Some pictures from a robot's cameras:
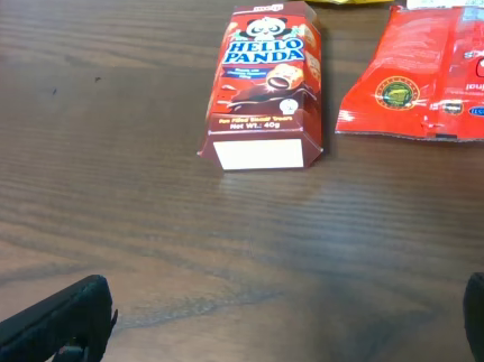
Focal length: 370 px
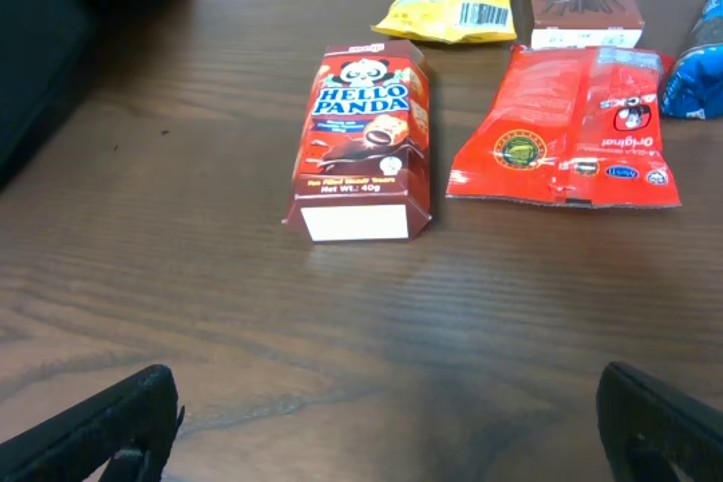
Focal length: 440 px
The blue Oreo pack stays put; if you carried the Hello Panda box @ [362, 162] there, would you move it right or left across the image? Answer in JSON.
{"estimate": "right"}
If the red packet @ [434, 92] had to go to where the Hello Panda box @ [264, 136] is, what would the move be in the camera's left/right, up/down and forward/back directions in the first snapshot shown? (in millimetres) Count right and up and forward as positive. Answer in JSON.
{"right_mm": -106, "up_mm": -29, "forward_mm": -17}
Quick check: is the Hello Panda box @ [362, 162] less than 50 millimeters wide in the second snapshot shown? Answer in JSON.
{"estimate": false}
